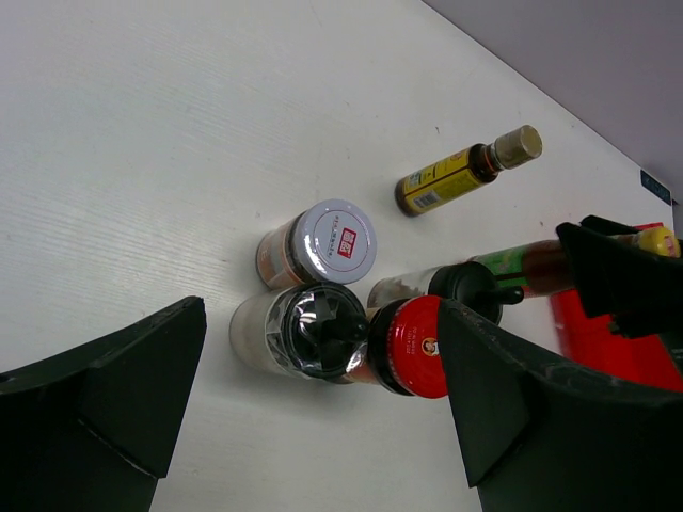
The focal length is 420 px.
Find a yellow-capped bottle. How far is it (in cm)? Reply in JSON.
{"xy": [473, 168], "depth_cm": 36.4}
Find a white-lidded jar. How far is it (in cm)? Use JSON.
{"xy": [328, 244], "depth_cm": 28.7}
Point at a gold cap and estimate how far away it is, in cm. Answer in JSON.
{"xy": [520, 144], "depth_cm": 32.7}
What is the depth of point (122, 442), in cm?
9.2
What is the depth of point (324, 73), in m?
0.432
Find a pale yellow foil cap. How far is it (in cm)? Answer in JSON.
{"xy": [657, 240], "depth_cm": 31.5}
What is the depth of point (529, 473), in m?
0.080
